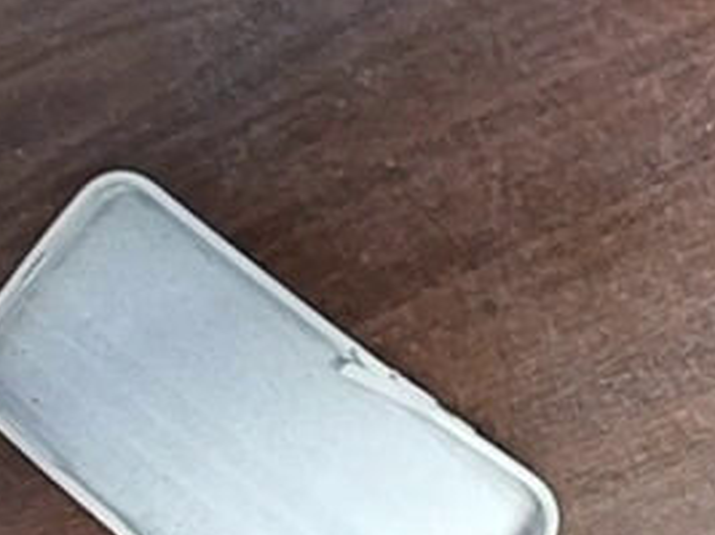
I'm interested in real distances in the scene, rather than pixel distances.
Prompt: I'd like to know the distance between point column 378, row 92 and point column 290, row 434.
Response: Around 9.5cm, point to point.

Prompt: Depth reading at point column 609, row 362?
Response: Somewhere near 23.0cm.

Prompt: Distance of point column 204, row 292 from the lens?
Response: That's 23.3cm.

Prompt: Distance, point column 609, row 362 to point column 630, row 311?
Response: Just about 1.5cm.

